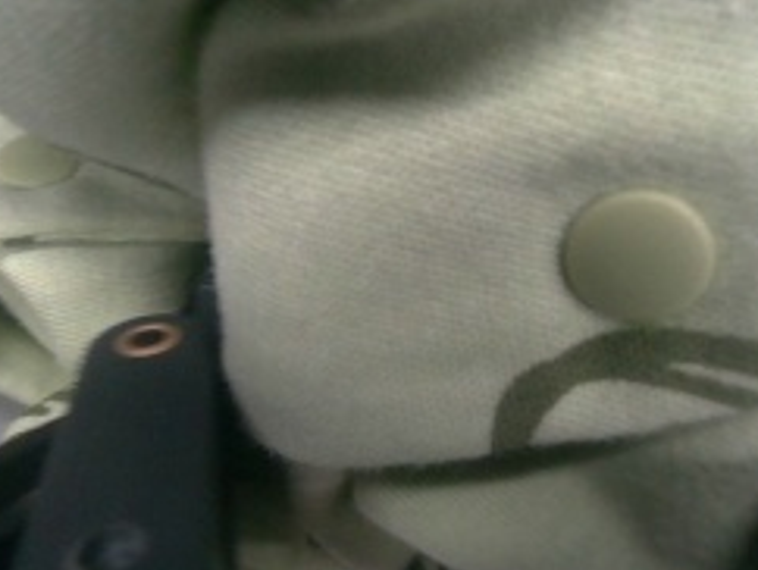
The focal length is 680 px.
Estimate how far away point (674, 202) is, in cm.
5.4
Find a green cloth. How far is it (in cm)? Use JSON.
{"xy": [565, 258], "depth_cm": 5.7}
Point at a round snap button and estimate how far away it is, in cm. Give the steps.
Pixel: (637, 255)
Edge pixels: (559, 258), (715, 258)
Span in the image = 715 - 559 = 156 px
Physical span: about 1.3 cm
Depth = focal length * physical span / span in the image = 680 * 1.3 / 156 = 5.7 cm
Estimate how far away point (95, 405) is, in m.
0.071
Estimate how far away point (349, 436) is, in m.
0.069
